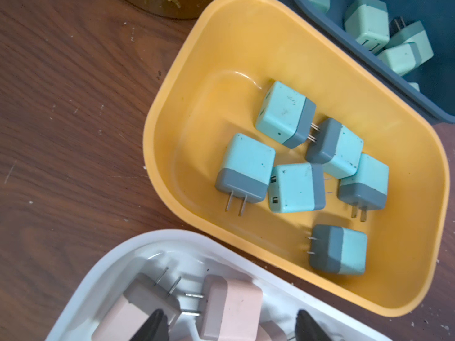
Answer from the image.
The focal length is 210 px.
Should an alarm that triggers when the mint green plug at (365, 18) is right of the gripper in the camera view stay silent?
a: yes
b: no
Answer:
b
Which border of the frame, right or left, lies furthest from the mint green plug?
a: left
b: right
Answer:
a
